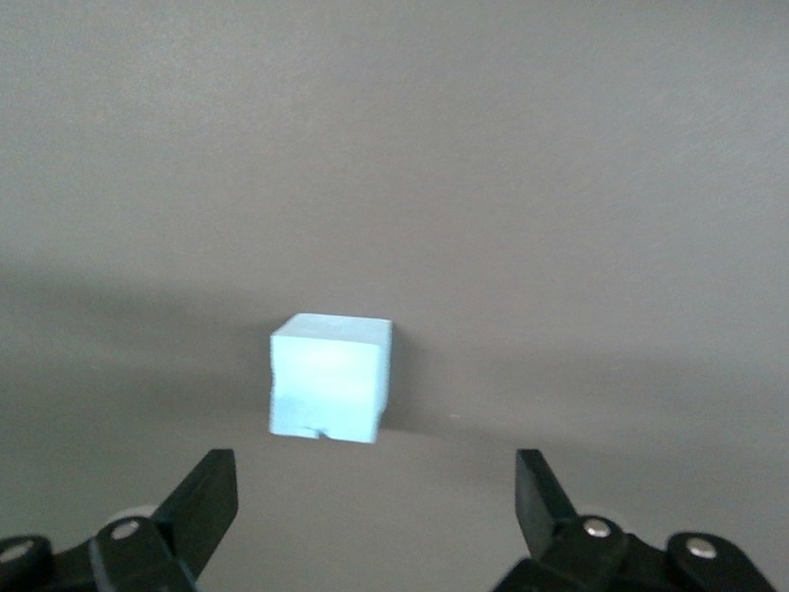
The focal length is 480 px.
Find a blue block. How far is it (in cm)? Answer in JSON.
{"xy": [331, 376], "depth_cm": 26.9}
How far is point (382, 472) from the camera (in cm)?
34.3
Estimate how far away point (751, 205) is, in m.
0.299
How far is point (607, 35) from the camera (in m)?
0.284
